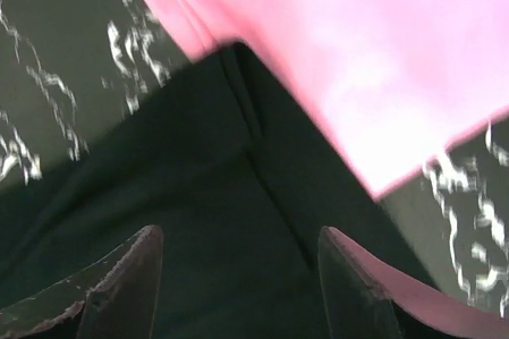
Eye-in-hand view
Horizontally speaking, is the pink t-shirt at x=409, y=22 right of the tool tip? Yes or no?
yes

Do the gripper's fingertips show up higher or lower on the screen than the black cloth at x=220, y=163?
lower

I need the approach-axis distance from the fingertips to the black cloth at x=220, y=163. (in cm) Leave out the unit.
12.9

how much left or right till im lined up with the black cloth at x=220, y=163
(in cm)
1.4 left

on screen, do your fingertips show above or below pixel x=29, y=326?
above

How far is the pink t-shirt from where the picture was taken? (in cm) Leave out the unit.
28.5

